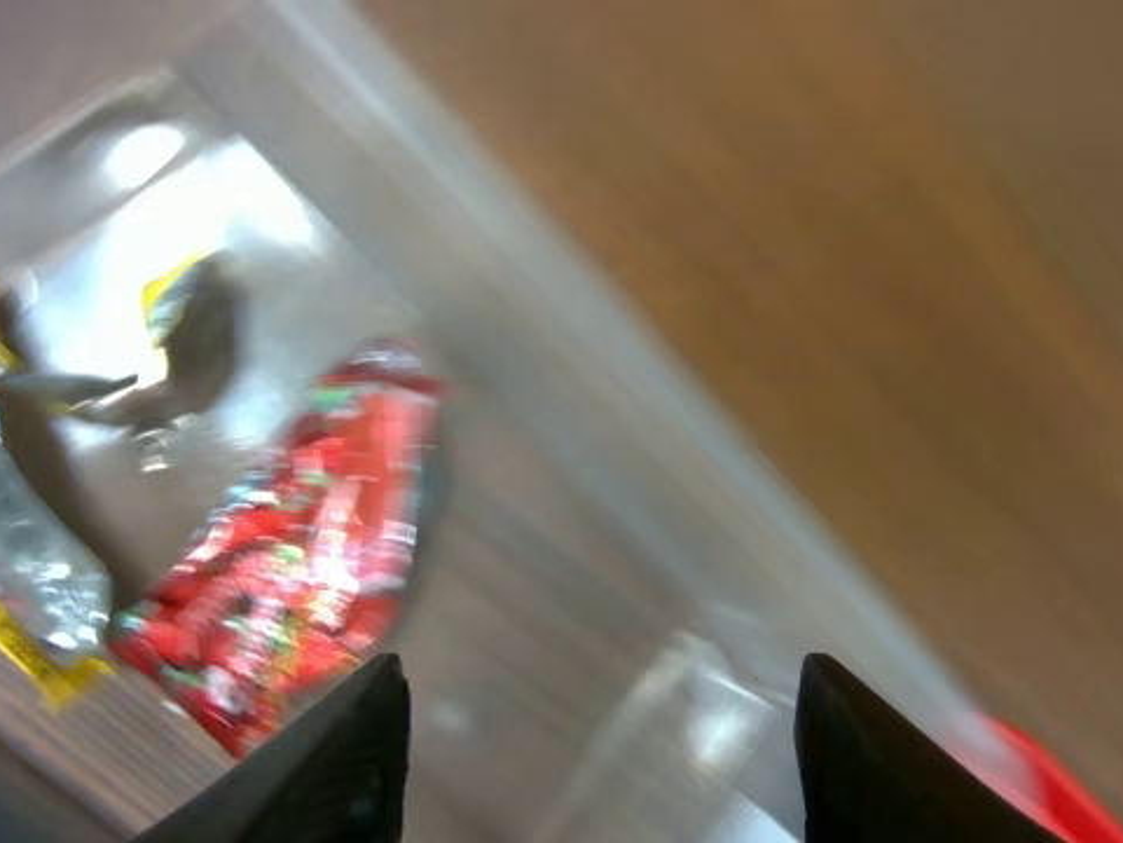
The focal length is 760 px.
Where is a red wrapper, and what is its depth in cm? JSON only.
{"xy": [267, 612], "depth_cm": 20.4}
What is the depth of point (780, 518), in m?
0.27
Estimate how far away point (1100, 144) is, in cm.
33.0
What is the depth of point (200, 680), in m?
0.20
